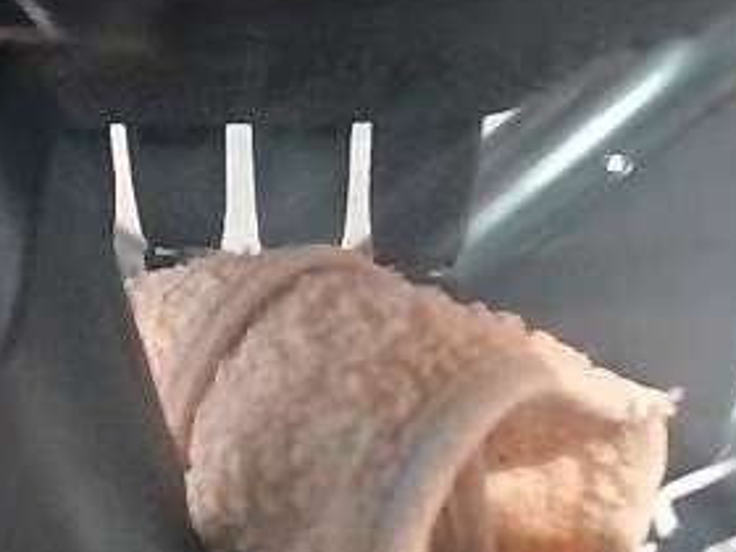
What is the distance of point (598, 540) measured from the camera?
0.297 feet

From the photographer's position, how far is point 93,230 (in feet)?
0.21

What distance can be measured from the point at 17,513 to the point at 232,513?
24 mm

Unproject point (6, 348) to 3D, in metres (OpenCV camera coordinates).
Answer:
(-0.027, 0.005, 0.055)

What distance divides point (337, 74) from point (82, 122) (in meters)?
0.02

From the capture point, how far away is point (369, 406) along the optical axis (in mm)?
78

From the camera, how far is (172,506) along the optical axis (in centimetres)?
7.3

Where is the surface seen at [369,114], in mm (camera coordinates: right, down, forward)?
(0, -15, 77)

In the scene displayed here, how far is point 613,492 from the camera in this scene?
0.295 feet

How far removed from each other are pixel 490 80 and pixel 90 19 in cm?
3.3

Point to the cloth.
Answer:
[411, 506]

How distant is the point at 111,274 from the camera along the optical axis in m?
0.07

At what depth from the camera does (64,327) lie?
0.06 meters

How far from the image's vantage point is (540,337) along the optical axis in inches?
3.33
